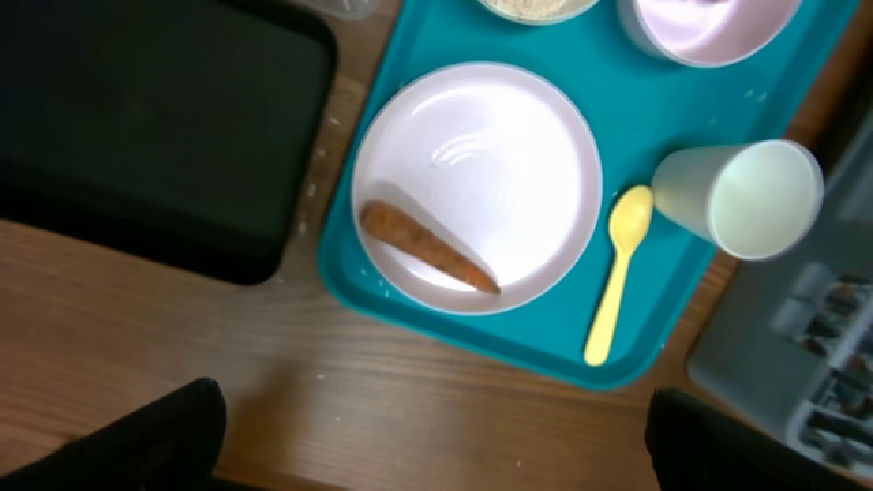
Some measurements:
1. Which side of the photo is the teal tray near (659, 107) on, left or right?
right
2. Hit the teal tray near (659, 107) sideways toward the farthest side edge of the frame. Which way is that, left or right?
left
